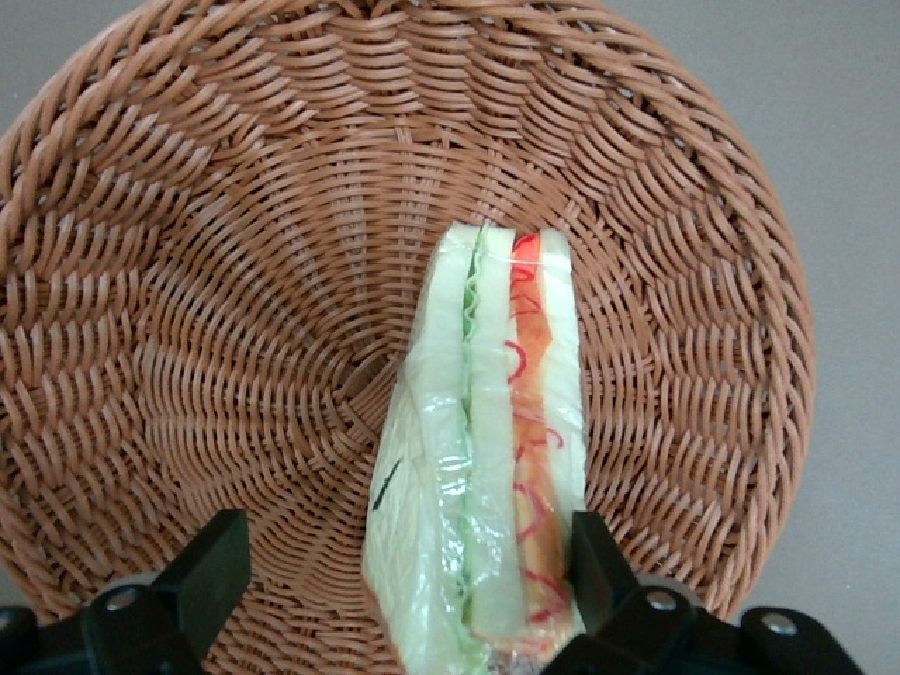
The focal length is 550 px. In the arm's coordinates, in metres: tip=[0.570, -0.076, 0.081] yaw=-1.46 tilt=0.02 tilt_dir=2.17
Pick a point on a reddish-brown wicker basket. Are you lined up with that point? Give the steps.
Reddish-brown wicker basket: pixel (213, 280)
Spot straight below the gripper: (413, 519)
Error right in the image ≈ -0.084 m
Error up in the image ≈ 0.069 m
Image right, in the arm's axes = (cos(yaw), sin(yaw)) = (cos(-1.46), sin(-1.46)) = (0.111, -0.994)
Image up, in the arm's axes = (-sin(yaw), cos(yaw)) = (0.994, 0.111)
Move = error right × image right + error up × image up = -0.084 × (0.111, -0.994) + 0.069 × (0.994, 0.111) = (0.059, 0.091) m
New position = tip + move = (0.570, -0.076) + (0.059, 0.091) = (0.629, 0.015) m
Length of the move = √(0.059² + 0.091²) = 0.108 m
Lined up (within 0.02 m)? 0.108 ≥ 0.02, so no
